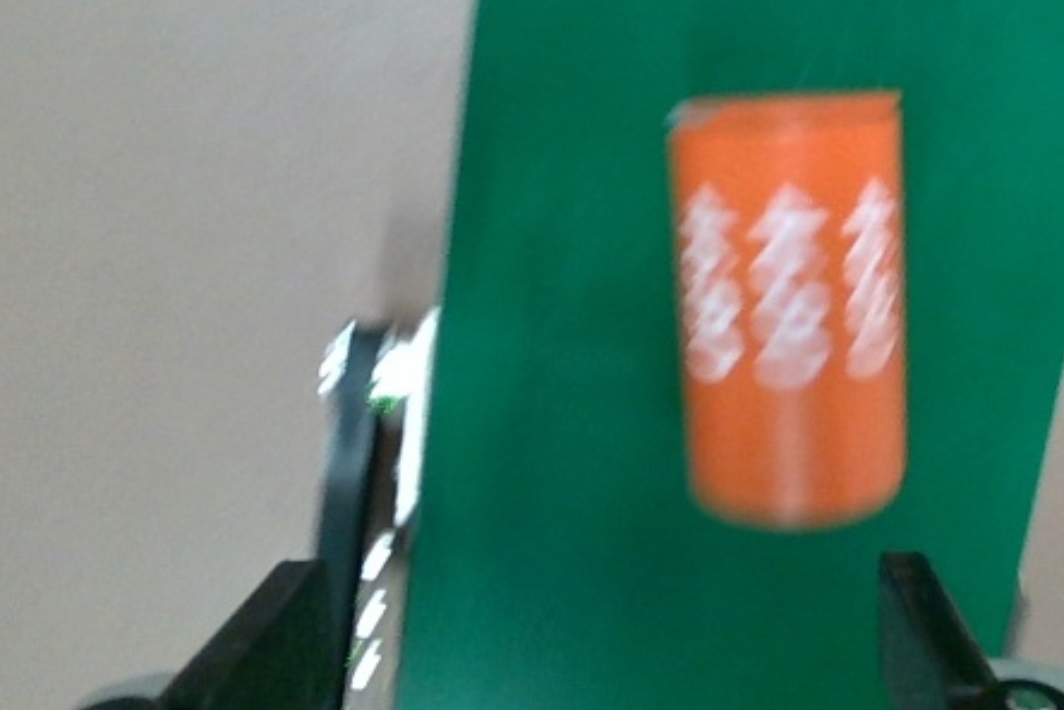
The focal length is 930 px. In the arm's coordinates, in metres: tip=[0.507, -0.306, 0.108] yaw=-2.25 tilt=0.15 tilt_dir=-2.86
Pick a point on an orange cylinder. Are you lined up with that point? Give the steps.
Orange cylinder: at (787, 181)
Spot straight below the gripper: (598, 464)
Error right in the picture ≈ 0.035 m
Error up in the picture ≈ 0.068 m
Picture right, in the arm's axes = (cos(yaw), sin(yaw)) = (cos(-2.25), sin(-2.25)) = (-0.628, -0.778)
Picture up, in the arm's axes = (-sin(yaw), cos(yaw)) = (0.778, -0.628)
Move = error right × picture right + error up × picture up = 0.035 × (-0.628, -0.778) + 0.068 × (0.778, -0.628) = (0.031, -0.070) m
Goal = tip + move = (0.507, -0.306) + (0.031, -0.070) = (0.538, -0.376) m
Distance to move = √(0.031² + (-0.070)²) = 0.077 m
Lined up (within 0.02 m)? 0.077 ≥ 0.02, so no
